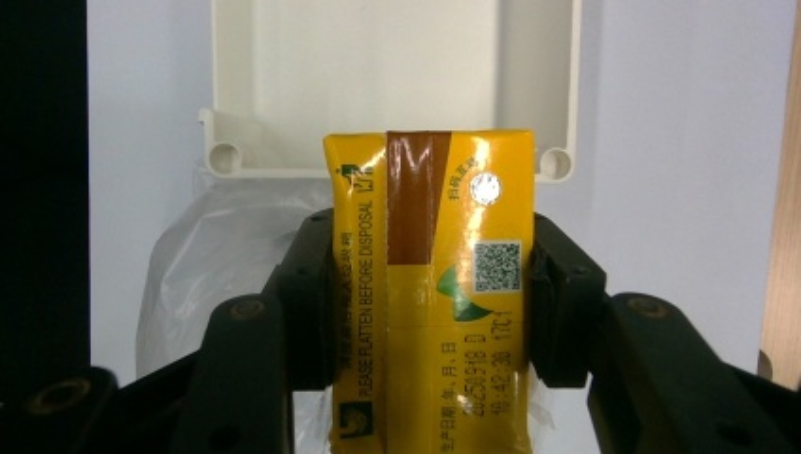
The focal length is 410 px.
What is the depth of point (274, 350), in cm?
5.8
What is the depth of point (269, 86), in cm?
28.0
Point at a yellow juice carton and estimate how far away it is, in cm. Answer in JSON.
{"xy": [435, 188], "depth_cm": 7.9}
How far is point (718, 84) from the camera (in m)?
0.293
